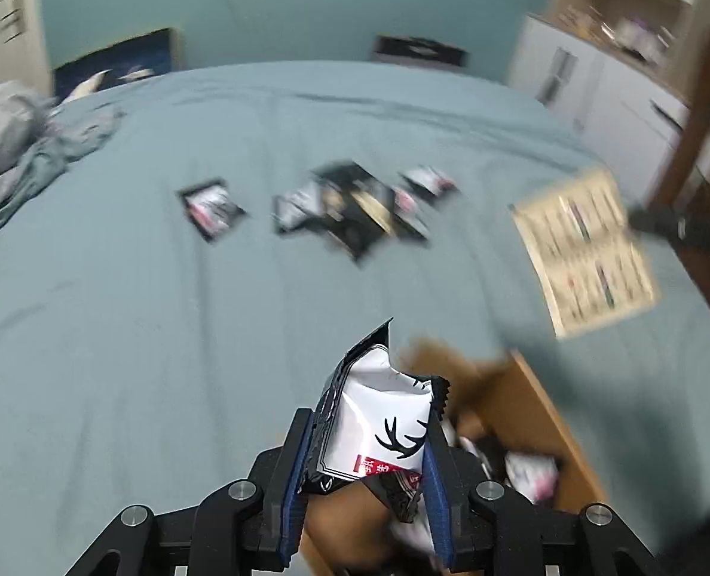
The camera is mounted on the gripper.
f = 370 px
Range to the spot at pixel (x=239, y=57)?
=> about 141.8cm
How far does the camera sit from the spot at pixel (x=489, y=384)?
=> about 24.2cm
Distance from the spot at pixel (x=239, y=57) to the spot at pixel (x=675, y=360)?
=> about 184.8cm
Give me the range from the camera to the spot at pixel (x=675, y=360).
=> about 33.1cm
the depth at the spot at pixel (x=205, y=91)?
=> about 63.6cm
Compute the norm of the vector from the spot at pixel (x=294, y=166) to the spot at pixel (x=184, y=555).
=> about 45.9cm
I'm trying to figure out how much farther back the spot at pixel (x=294, y=166) is than the spot at pixel (x=184, y=555). Any idea?
=> about 40.3cm
Depth reading at the spot at pixel (x=364, y=29)?
=> about 140.0cm
